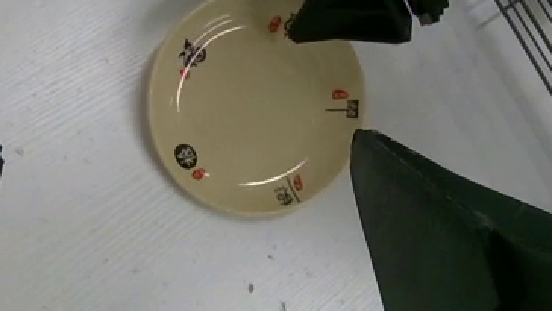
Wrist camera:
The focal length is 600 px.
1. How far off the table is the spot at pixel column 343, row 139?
1.5 centimeters
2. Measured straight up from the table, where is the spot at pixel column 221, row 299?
0.0 centimeters
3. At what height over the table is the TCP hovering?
23.5 centimeters
